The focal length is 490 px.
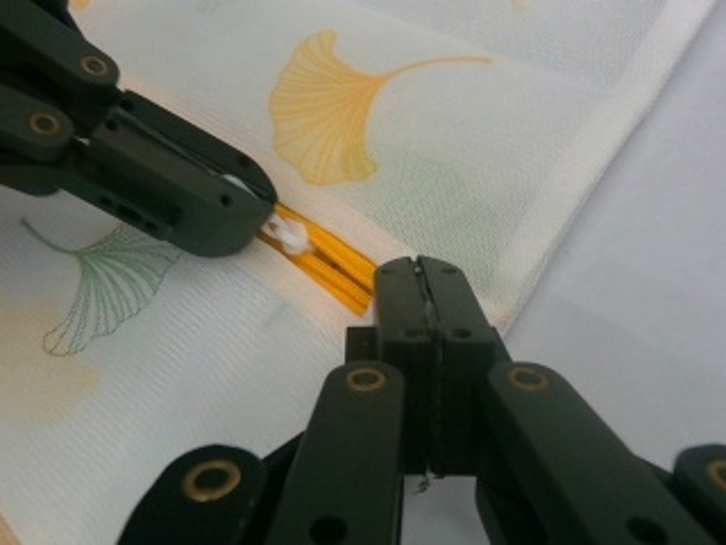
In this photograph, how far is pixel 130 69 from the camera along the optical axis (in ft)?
0.547

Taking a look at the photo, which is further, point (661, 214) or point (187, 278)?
point (187, 278)

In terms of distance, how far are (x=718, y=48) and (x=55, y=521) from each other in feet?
0.639

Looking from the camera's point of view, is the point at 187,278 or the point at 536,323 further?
the point at 187,278

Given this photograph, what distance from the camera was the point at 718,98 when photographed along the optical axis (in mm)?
115

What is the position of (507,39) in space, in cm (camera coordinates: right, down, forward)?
(4.0, -6.4, 13.4)

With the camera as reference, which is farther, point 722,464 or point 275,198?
point 275,198

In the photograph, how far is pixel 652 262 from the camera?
4.18 inches

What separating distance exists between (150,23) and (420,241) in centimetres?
13.0

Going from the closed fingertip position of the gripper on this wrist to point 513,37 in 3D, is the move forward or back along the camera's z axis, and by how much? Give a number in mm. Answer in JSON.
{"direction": "forward", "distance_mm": 22}

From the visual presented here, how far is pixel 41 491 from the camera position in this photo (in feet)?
0.384

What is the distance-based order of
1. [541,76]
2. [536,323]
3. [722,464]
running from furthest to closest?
[541,76], [536,323], [722,464]

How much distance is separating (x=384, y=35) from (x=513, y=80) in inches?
1.64

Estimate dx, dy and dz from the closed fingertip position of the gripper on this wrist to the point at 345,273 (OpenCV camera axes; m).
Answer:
(-0.015, -0.006, 0.009)

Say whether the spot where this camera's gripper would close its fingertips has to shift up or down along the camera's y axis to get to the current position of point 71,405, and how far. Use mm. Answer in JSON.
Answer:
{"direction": "down", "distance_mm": 27}

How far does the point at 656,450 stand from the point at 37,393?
0.144m

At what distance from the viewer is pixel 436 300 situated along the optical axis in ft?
0.268

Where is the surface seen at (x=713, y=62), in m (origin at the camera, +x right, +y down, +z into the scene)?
(0.086, -0.052, 0.119)

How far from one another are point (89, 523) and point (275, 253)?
0.245ft

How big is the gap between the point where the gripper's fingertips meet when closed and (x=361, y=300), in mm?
13

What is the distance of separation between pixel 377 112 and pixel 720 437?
0.108 metres

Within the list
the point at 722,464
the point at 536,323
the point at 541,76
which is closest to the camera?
the point at 722,464

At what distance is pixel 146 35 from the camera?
0.561 feet

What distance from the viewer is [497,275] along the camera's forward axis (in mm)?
112

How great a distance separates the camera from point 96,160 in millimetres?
101

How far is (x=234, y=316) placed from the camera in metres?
0.123

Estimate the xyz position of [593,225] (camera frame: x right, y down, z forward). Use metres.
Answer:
(0.053, -0.011, 0.111)
